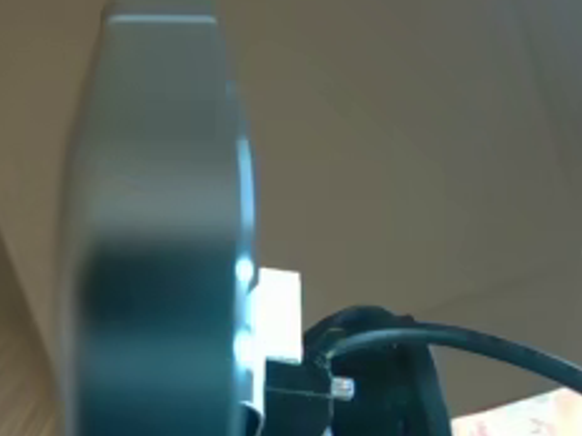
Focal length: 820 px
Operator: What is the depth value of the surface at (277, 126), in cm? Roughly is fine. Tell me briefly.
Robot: Relative to the camera, the surface at (277, 126) sits at a depth of 96 centimeters.
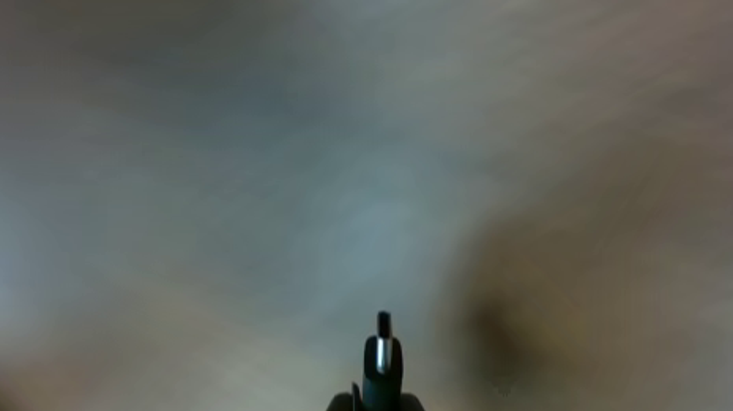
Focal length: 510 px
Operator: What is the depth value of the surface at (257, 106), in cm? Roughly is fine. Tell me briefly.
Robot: Relative to the camera, the surface at (257, 106) sits at a depth of 10 centimeters.
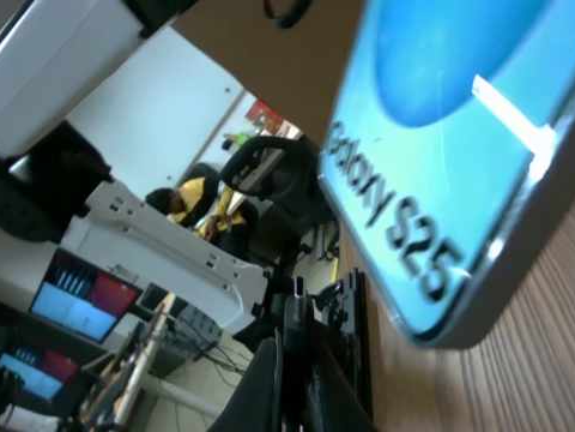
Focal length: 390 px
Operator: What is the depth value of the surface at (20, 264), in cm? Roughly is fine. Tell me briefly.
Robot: Relative to the camera, the surface at (20, 264) sits at a depth of 301 centimeters.
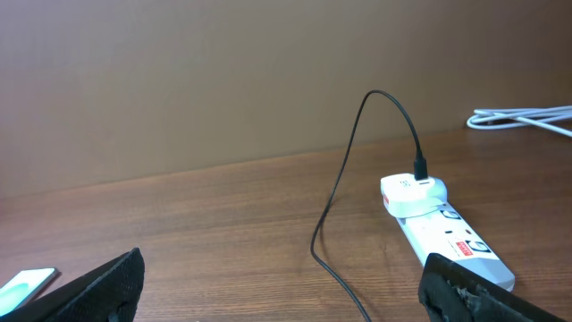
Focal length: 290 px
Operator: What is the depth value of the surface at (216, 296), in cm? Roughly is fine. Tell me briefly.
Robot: Relative to the camera, the surface at (216, 296) sits at a depth of 33 centimeters.
